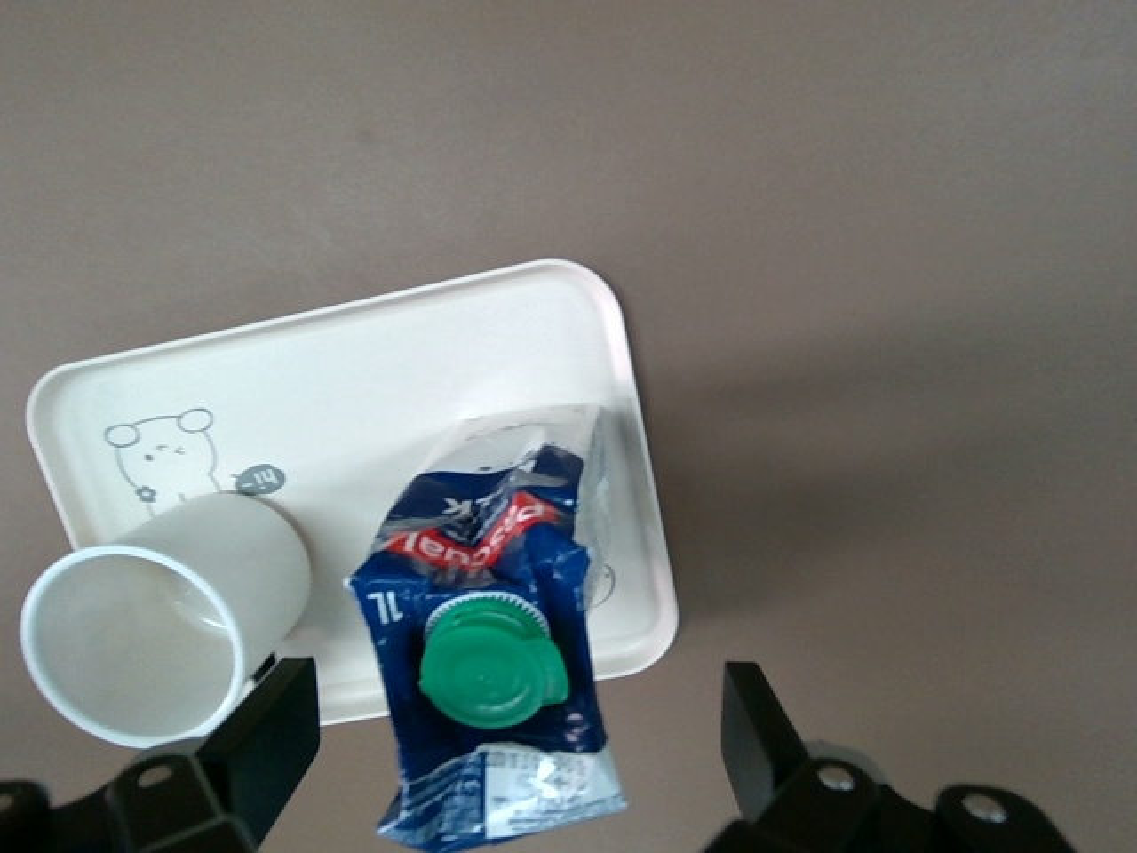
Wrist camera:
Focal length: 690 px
- in camera coordinates (x forward, y left, z up), what is the position of the cup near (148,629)? use cm.
= (34.7, 21.6, -10.2)
